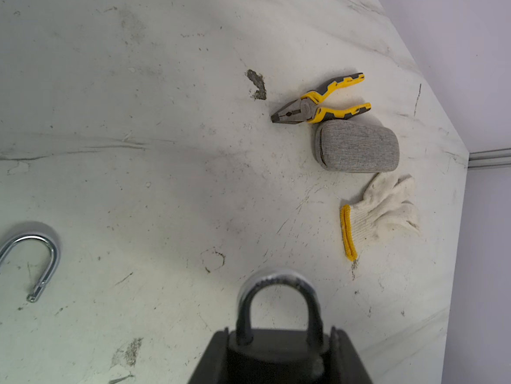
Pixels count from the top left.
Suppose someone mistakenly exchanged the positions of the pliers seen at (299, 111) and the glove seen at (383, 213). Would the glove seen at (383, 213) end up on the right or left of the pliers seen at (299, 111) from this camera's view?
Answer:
left
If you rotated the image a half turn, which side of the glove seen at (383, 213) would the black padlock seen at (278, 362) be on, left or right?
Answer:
right
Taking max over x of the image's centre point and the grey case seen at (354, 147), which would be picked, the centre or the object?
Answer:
the object
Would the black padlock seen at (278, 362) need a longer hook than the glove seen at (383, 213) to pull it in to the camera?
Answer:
no
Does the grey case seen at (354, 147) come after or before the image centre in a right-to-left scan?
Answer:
before
